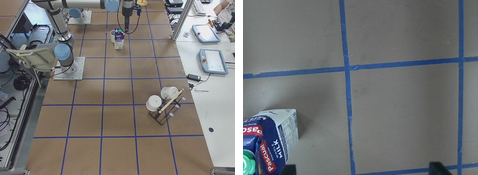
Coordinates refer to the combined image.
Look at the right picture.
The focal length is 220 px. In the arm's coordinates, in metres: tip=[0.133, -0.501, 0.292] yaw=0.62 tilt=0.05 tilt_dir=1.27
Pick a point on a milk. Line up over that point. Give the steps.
Milk: at (259, 150)
Spot straight below the gripper: (346, 105)
Offset right in the picture ≈ -0.117 m
Offset up in the picture ≈ -0.027 m
Picture right, in the arm's axes = (cos(yaw), sin(yaw)) = (cos(0.62), sin(0.62)) = (0.814, 0.581)
Picture up, in the arm's axes = (-sin(yaw), cos(yaw)) = (-0.581, 0.814)
Move = offset right × picture right + offset up × picture up = -0.117 × (0.814, 0.581) + (-0.027) × (-0.581, 0.814) = (-0.080, -0.090) m
Target = tip + move = (0.133, -0.501) + (-0.080, -0.090) = (0.053, -0.591) m
Length of the move = √((-0.080)² + (-0.090)²) = 0.120 m
Lined up already (within 0.02 m)? 0.120 ≥ 0.02, so no
